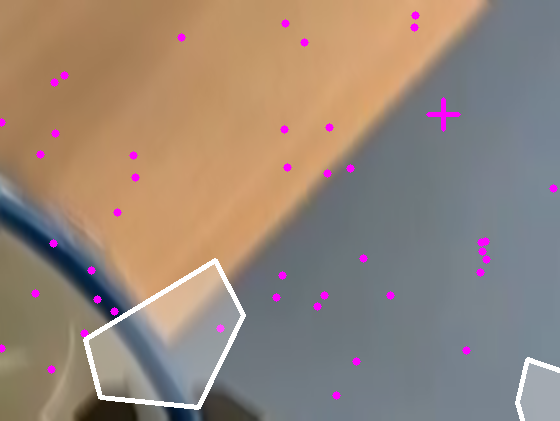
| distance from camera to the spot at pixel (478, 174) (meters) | 0.236 |
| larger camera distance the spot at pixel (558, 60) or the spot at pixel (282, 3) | spot at pixel (558, 60) |
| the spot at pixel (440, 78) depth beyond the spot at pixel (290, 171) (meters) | 0.056 |
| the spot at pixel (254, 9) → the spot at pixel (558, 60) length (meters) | 0.098 |
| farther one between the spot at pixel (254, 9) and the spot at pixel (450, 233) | spot at pixel (450, 233) |
